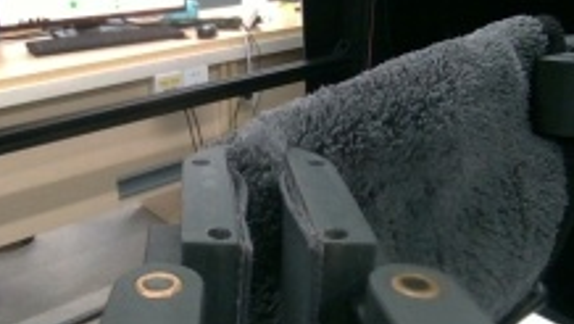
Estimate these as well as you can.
What's the distance to the point at 64,82 from the camera position? Tell me briefly. -> The camera is 1.27 metres from the point at 64,82.
4 metres — is the point at 82,1 closer than that to the camera? -> yes
How far from the camera would you say the point at 130,154 is? Tell me briefly. -> About 1.50 metres.
If I'm looking through this camera, how far away is the point at 101,151? Tell me briefly. -> Depth: 1.44 metres.
Can you measure the point at 64,82 to the point at 130,154? Tell me briefly. -> 0.29 metres or so.
Between the point at 9,248 and the point at 3,98, which is further from where the shot was taken? Tell me briefly. -> I'd go with the point at 9,248.
Estimate depth: the point at 167,72. Tell me briefly. -> Depth: 1.46 metres.
